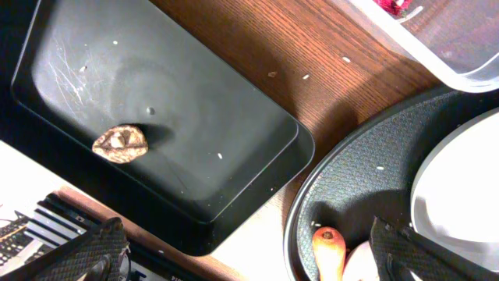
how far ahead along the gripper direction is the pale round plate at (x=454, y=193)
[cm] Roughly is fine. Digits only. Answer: 13
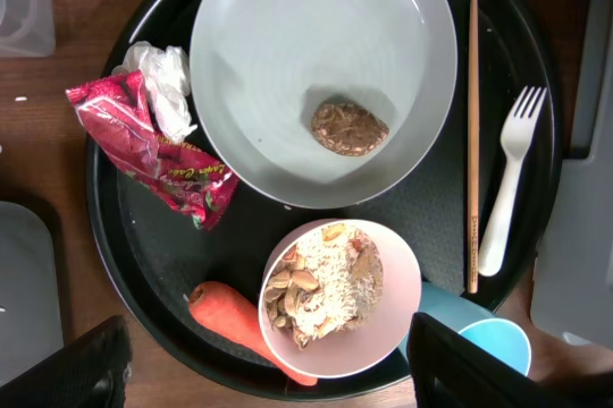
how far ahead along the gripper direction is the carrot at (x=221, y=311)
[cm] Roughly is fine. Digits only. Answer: 12
